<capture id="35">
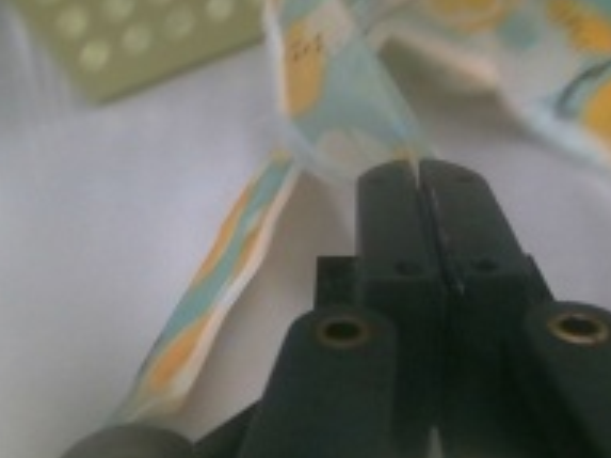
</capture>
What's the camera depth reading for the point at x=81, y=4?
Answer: It's about 8.5 inches away.
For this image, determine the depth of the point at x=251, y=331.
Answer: 7.4 inches, roughly.
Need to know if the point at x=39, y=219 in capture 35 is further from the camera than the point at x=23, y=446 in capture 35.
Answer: yes
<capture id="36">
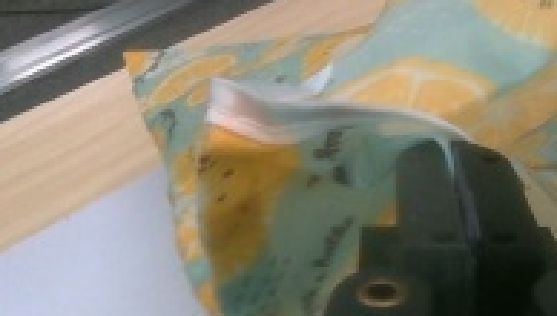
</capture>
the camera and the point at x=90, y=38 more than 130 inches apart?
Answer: no
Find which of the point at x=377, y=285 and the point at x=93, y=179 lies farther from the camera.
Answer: The point at x=93, y=179 is deeper.
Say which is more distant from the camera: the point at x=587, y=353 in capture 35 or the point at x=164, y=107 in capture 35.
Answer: The point at x=164, y=107 in capture 35 is further.
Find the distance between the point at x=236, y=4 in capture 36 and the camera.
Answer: 57.6 inches.
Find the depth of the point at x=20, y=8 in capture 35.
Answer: Looks like 8.4 inches.
